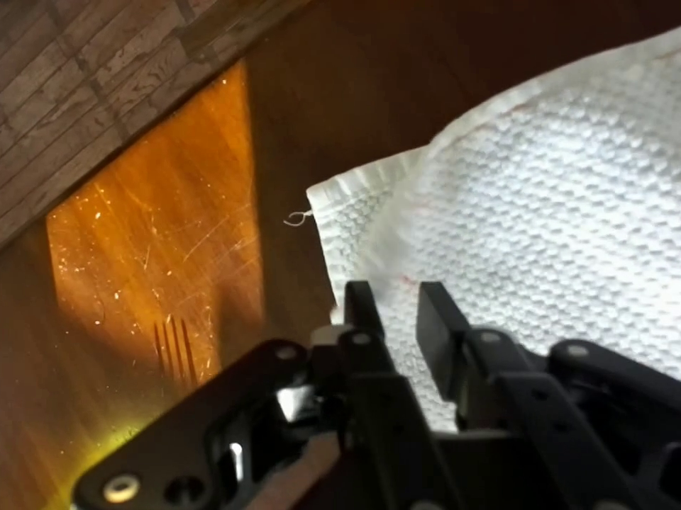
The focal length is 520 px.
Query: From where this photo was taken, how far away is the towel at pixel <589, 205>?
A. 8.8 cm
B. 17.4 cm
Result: B
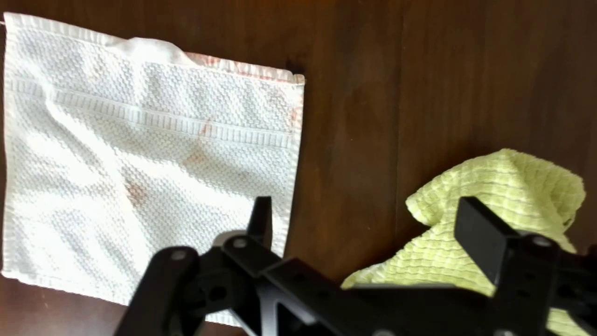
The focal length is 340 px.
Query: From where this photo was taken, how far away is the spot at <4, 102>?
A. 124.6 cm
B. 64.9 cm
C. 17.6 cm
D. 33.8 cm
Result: D
